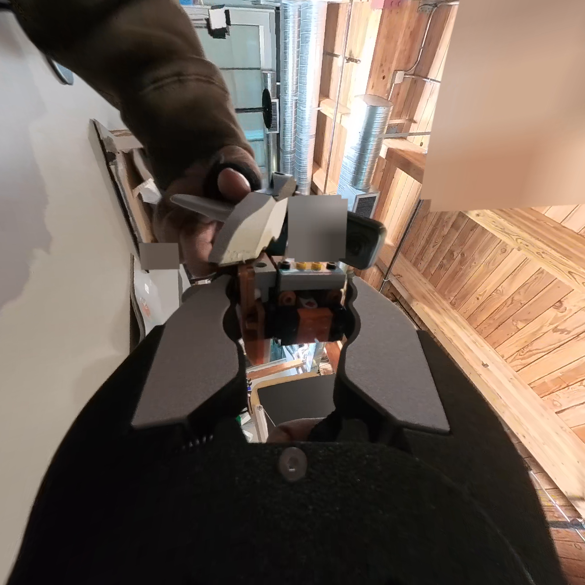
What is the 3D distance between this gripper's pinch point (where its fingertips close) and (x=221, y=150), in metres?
0.123

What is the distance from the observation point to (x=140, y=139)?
0.192 m

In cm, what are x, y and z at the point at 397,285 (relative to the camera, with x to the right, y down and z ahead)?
(135.7, -9.7, 317.3)

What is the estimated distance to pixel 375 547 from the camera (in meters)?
0.040

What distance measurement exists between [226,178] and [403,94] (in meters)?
3.782

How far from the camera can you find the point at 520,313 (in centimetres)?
222.1

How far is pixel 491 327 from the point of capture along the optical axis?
8.241 feet

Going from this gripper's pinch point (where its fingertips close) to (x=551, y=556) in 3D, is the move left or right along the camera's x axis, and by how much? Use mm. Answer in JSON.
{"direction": "right", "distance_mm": 45}

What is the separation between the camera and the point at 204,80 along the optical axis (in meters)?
0.182

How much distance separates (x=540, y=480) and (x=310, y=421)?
326.1cm

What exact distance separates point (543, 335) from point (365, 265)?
9.240 feet

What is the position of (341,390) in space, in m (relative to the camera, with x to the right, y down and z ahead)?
(0.015, 0.029, 0.074)

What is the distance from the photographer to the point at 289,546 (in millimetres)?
40

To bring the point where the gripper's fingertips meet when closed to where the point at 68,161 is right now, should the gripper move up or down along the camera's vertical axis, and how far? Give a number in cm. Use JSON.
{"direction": "up", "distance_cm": 14.9}

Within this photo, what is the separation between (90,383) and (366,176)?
10.052 ft

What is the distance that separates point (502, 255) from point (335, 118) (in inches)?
121.27

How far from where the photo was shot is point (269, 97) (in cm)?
297.2

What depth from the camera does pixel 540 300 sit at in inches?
80.87

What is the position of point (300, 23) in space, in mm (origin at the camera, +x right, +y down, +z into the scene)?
(114, -3945, 3601)

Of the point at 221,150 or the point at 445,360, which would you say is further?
the point at 221,150

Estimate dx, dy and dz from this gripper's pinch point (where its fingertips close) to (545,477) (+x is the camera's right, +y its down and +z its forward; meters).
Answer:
(2.282, 1.672, 2.066)

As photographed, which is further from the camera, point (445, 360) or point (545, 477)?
point (545, 477)

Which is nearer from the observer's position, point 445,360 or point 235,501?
point 235,501

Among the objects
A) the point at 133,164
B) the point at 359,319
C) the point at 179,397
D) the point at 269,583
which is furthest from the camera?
the point at 133,164

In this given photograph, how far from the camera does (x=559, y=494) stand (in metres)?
2.102

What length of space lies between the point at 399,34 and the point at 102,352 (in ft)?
12.000

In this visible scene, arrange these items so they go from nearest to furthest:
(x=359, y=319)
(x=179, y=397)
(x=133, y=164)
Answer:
(x=179, y=397) < (x=359, y=319) < (x=133, y=164)
